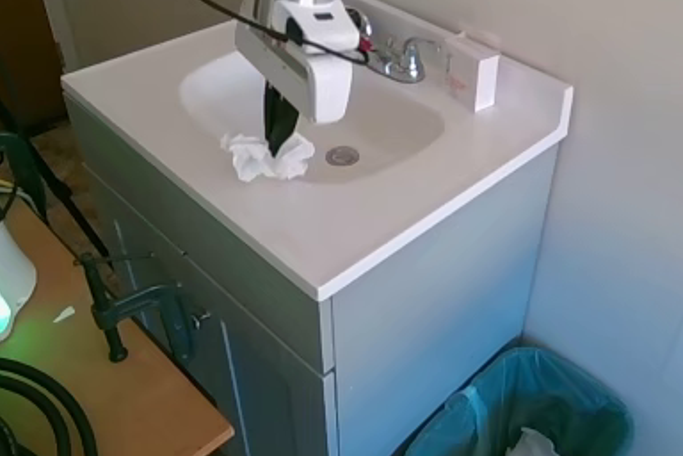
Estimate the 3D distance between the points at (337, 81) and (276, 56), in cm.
9.6
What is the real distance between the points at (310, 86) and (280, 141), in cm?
13.1
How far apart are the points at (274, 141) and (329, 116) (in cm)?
12.1
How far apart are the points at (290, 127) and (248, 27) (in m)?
0.13
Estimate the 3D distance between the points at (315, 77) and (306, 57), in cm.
2.2
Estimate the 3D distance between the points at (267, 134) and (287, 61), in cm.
11.5
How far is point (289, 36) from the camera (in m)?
0.72
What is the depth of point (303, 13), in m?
0.72
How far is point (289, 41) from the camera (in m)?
0.73
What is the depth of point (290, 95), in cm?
76.7
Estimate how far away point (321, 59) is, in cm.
71.4
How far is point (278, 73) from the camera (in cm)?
78.2
